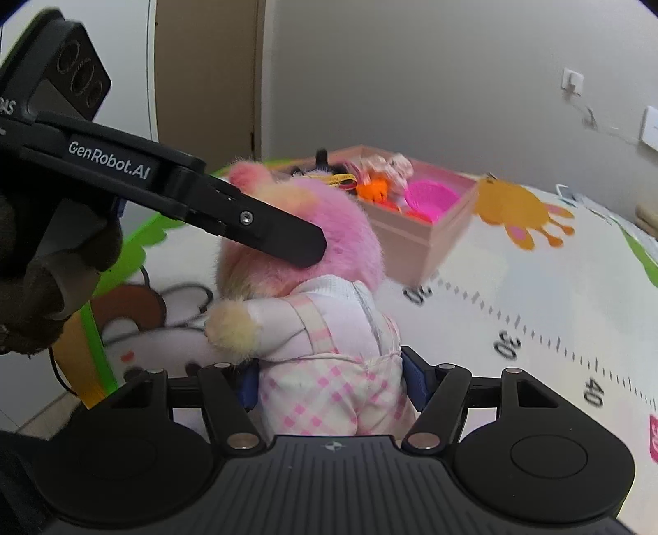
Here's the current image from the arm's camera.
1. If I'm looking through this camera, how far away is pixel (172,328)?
approximately 22 centimetres
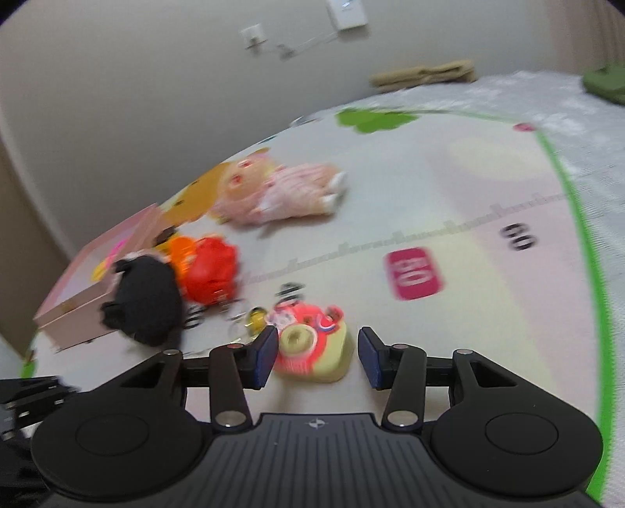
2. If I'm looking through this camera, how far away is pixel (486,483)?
approximately 3 centimetres
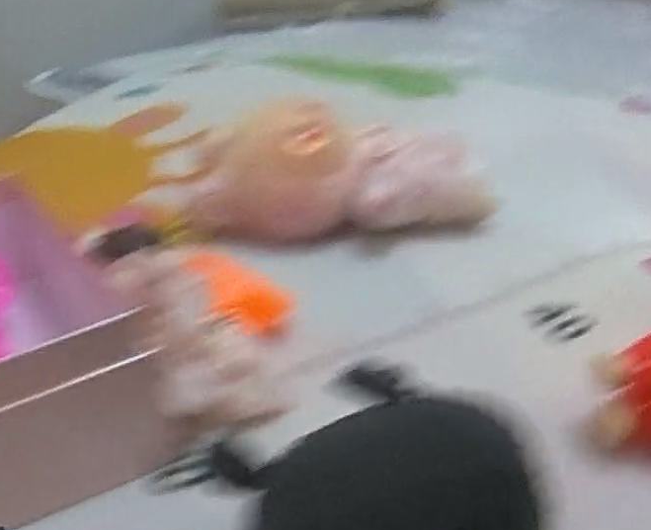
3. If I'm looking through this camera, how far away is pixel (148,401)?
approximately 25 centimetres
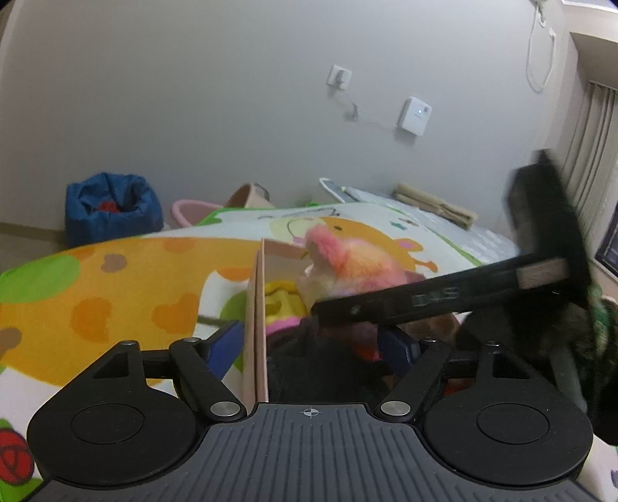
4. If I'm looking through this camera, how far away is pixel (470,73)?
approximately 107 centimetres
